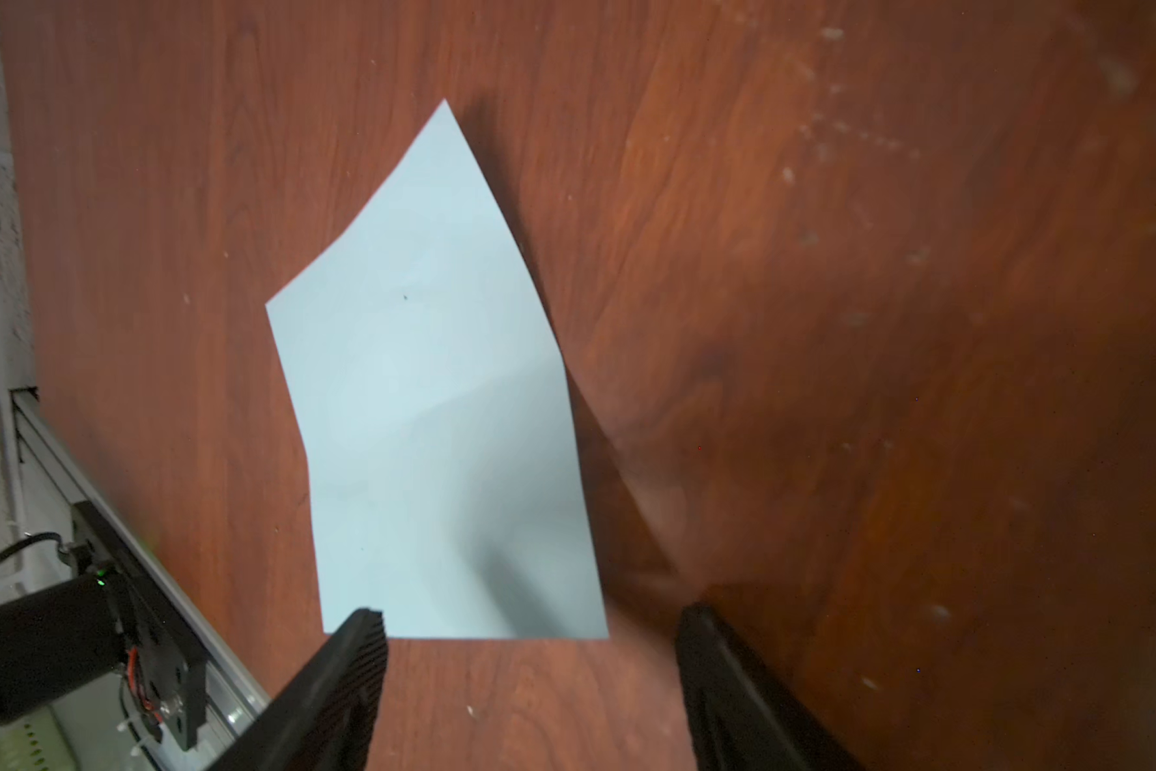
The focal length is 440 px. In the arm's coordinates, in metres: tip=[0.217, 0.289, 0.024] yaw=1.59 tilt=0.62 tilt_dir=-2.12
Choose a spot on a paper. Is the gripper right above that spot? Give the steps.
Paper: pixel (430, 406)
Where the gripper would land: (576, 593)
Error right in the image ≈ -0.048 m
Error up in the image ≈ 0.040 m
Image right, in the arm's axes = (cos(yaw), sin(yaw)) = (cos(1.59), sin(1.59)) = (-0.019, 1.000)
Image up, in the arm's axes = (-sin(yaw), cos(yaw)) = (-1.000, -0.019)
Move = error right × image right + error up × image up = -0.048 × (-0.019, 1.000) + 0.040 × (-1.000, -0.019) = (-0.039, -0.049) m
New position = tip + move = (0.217, 0.289) + (-0.039, -0.049) = (0.178, 0.240) m
Length of the move = √((-0.039)² + (-0.049)²) = 0.063 m
Lined up (within 0.02 m)? 0.063 ≥ 0.02, so no
